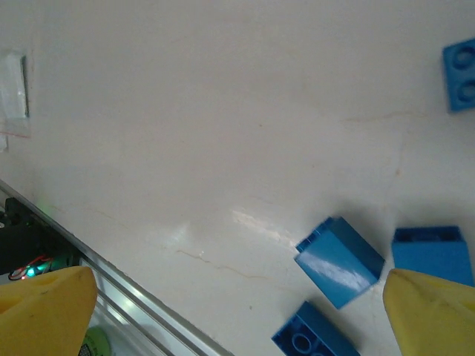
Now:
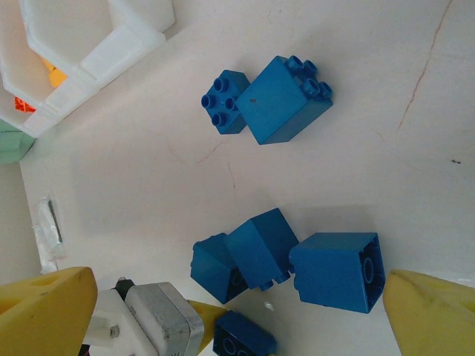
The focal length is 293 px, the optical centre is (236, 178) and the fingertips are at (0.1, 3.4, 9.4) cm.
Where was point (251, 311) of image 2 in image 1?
[340, 317]
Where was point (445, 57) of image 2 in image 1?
out of view
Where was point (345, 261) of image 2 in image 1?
out of view
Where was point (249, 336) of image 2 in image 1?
[333, 340]
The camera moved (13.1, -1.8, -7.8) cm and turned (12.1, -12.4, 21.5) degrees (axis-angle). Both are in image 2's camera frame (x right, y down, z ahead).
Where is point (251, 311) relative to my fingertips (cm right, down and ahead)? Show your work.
Match in image 1: (340, 317)
Lens distortion: small
Corrected for the turn = (340, 317) rotated by (-12.1, 12.4, -21.5) degrees = (510, 350)
Parallax in x = 510 - 251 = 259 px
Pixels from centre = 510 - 236 = 274 px
Depth = (focal length × move right - pixels from centre × move ahead) / parallax = (293 × 13.1 - 274 × (-7.8)) / 259 = (3838.3 - (-2137.2)) / 259 = 5975.5 / 259 = 23.1 cm
Right of the camera ≈ 1.3 cm
Down from the camera ≈ 10.6 cm
Offset = (right, down, depth) - fingertips = (1.3, 10.6, 23.1) - (0.1, 3.4, 9.4) = (1.2, 7.2, 13.7) cm
If I closed now, would that point be between the fingertips? no
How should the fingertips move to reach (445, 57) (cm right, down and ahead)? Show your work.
Match in image 1: out of view, so can't triangulate
Depth by eye ≈ 13.0 cm
Right of the camera = (x - centre x) × depth / focal length = (445 - 236) × 13.0 / 293 = 9.3 cm
Down from the camera = (y - centre y) × depth / focal length = (57 - 178) × 13.0 / 293 = -5.4 cm
Offset = (right, down, depth) - fingertips = (9.3, -5.4, 13.0) - (0.1, 3.4, 9.4) = (9.2, -8.8, 3.6) cm
If I closed now, would that point be between the fingertips? no
